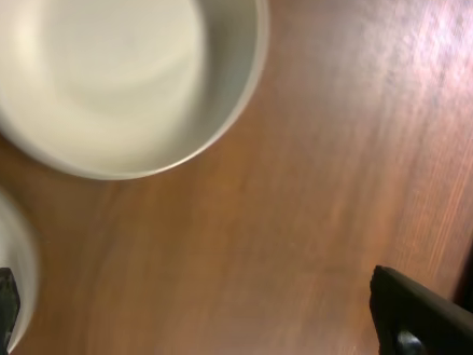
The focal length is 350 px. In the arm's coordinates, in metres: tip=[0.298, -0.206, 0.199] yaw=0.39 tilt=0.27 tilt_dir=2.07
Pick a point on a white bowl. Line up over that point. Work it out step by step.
White bowl: pixel (113, 52)
Going straight down, the gripper lands at: (194, 162)
Gap right in the picture ≈ -0.067 m
Gap up in the picture ≈ 0.090 m
Picture right, in the arm's axes = (cos(yaw), sin(yaw)) = (cos(0.39), sin(0.39)) = (0.925, 0.380)
Picture up, in the arm's axes = (-sin(yaw), cos(yaw)) = (-0.380, 0.925)
Move = gap right × picture right + gap up × picture up = -0.067 × (0.925, 0.380) + 0.090 × (-0.380, 0.925) = (-0.096, 0.058) m
Target = tip + move = (0.298, -0.206) + (-0.096, 0.058) = (0.202, -0.148) m
Length of the move = √((-0.096)² + 0.058²) = 0.112 m
Lined up to begin with (within 0.02 m)? 0.112 ≥ 0.02, so no
